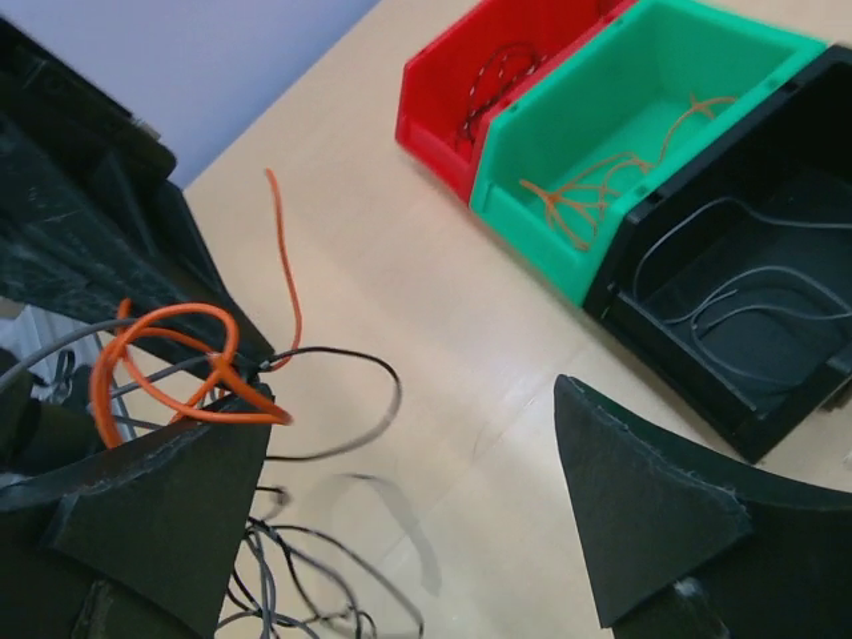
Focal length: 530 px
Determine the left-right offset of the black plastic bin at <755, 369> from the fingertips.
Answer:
18.4 centimetres right
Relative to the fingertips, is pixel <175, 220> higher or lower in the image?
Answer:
higher
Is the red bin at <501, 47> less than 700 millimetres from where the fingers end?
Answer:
yes
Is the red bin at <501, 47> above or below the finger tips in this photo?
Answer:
above
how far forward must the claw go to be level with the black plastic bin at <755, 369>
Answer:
8.1 centimetres
